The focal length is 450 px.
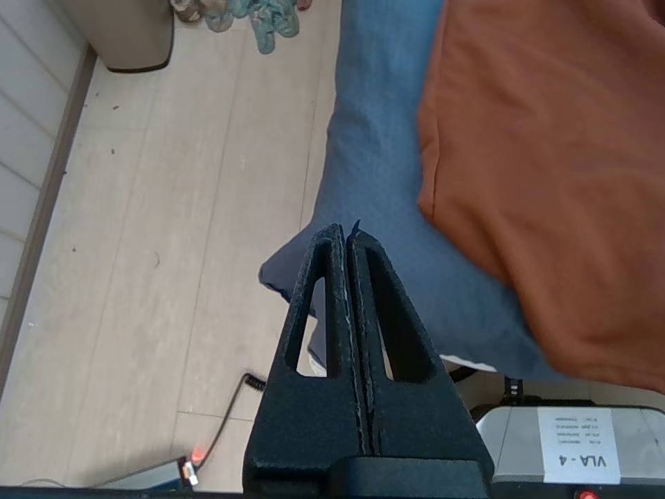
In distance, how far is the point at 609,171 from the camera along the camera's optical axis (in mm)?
360

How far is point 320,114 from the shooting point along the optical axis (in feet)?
2.967

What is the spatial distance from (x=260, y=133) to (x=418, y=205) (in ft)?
1.894

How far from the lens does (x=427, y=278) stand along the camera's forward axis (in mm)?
399

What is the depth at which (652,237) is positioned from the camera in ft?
1.173

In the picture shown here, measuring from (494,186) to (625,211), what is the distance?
0.099 meters

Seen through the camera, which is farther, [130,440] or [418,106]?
[130,440]

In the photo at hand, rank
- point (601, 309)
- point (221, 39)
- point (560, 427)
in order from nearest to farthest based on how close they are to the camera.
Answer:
point (601, 309) < point (560, 427) < point (221, 39)

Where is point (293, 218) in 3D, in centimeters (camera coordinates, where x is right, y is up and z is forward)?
(-7.6, 5.8, 84.8)

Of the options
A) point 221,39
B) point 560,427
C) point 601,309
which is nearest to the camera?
point 601,309

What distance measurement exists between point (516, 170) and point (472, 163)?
3.4 cm

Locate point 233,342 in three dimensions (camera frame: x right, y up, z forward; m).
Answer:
(-0.180, -0.167, 0.798)

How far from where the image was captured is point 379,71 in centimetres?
41.7

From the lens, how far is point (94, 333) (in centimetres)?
80.1

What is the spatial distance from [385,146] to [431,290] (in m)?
0.133

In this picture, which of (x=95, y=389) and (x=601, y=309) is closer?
(x=601, y=309)

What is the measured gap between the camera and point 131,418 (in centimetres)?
77.6

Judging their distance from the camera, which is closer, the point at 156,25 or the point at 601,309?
the point at 601,309

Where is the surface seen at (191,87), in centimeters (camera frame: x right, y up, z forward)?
(-29.2, 33.3, 91.0)

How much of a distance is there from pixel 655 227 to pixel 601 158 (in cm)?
6.7

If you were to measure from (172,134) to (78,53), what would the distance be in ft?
0.786

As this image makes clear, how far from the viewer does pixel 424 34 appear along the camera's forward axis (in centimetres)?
41.7

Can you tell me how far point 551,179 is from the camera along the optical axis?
359 millimetres
